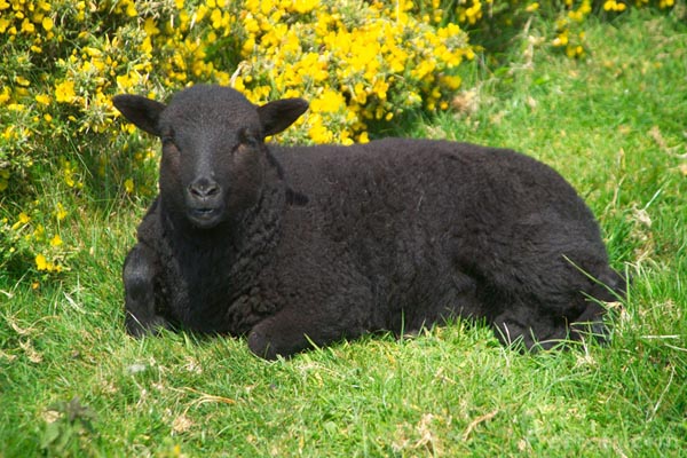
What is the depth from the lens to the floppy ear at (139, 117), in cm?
438.0
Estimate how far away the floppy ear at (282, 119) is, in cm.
438.0
